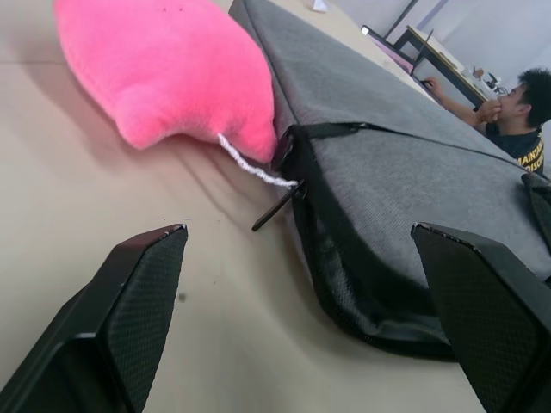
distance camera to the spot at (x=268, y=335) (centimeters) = 12
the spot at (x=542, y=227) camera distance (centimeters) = 20
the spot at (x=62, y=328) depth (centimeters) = 6
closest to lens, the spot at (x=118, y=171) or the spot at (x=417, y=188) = spot at (x=118, y=171)
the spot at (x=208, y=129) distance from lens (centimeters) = 16
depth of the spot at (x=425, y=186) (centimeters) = 17
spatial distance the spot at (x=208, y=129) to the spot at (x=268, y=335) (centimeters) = 9
